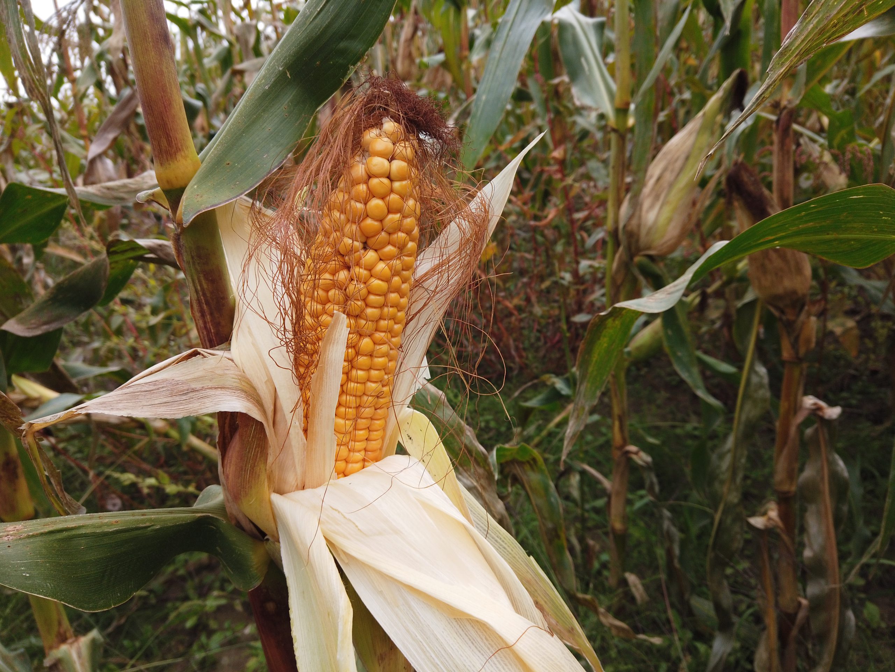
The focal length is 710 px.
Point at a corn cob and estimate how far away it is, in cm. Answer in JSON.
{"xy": [366, 285], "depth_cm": 32.9}
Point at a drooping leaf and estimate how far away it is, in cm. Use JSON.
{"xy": [542, 506], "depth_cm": 53.7}
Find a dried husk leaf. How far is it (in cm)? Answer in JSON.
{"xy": [434, 288], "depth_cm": 37.9}
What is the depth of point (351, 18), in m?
0.32
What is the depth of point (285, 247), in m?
0.35
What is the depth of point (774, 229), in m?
0.36
